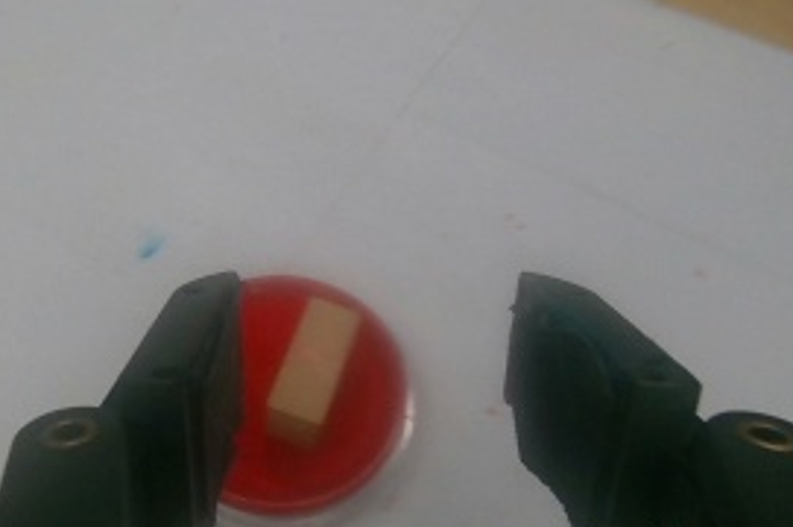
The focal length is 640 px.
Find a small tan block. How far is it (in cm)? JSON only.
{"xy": [311, 367], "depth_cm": 17.5}
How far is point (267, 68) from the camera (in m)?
0.28
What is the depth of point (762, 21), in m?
0.36
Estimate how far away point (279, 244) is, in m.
0.23
